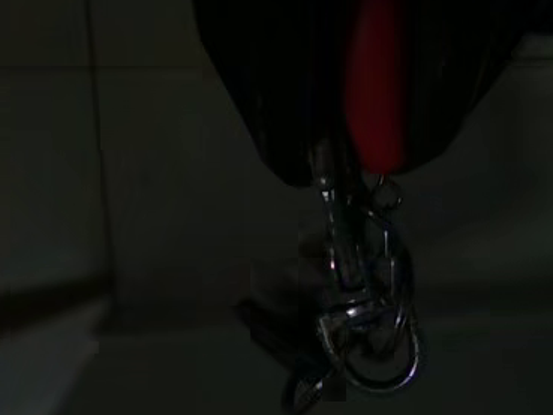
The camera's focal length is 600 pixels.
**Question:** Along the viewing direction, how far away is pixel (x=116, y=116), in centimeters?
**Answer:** Around 64.9 centimeters.

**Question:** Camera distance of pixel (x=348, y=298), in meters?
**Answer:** Around 0.102 meters.

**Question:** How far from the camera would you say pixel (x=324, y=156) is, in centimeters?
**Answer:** Around 8.6 centimeters.

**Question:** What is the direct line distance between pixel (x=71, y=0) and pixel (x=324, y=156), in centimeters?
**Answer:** Around 61.9 centimeters.

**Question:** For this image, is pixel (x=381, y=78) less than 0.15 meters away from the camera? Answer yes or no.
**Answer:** Yes.

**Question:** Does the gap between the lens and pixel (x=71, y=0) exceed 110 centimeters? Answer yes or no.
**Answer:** No.

